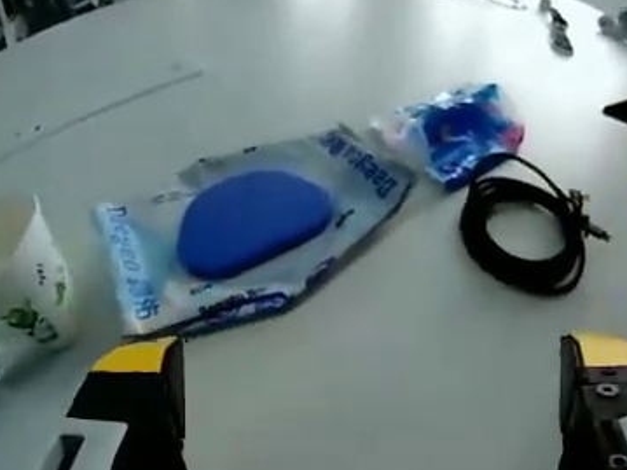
Q1. Where along the depth axis is the spot at [488, 303], counting from the camera?
Options: 21.4 centimetres | 10.8 centimetres
A1. 21.4 centimetres

Q2. the depth at the white table seen at [344, 334]?
Options: 133.7 centimetres | 20.6 centimetres | 71.7 centimetres | 38.4 centimetres
A2. 20.6 centimetres

Q3. Now determine: the spot at [514, 102] or the blue patterned pack seen at [463, 128], which is farther from the camera?
Options: the spot at [514, 102] | the blue patterned pack seen at [463, 128]
A3. the spot at [514, 102]

